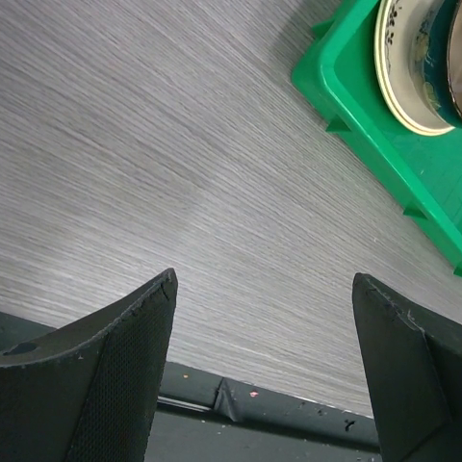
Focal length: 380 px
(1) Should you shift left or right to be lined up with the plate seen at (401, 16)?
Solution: The answer is right.
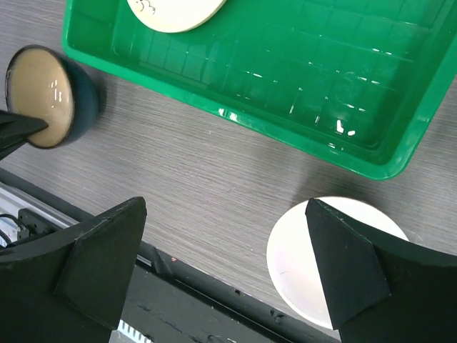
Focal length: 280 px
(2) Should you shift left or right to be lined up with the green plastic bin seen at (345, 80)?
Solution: The answer is right.
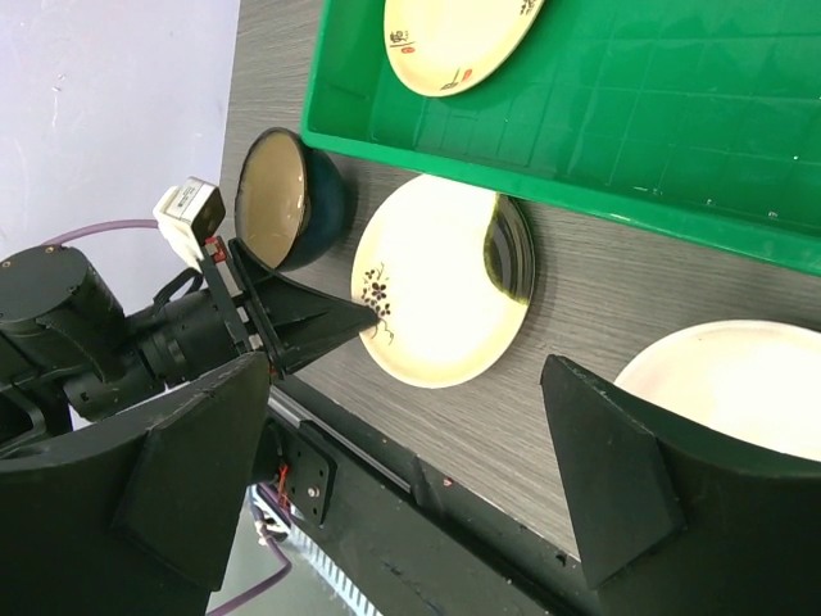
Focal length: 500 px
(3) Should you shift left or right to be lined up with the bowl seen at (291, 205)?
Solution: The answer is left.
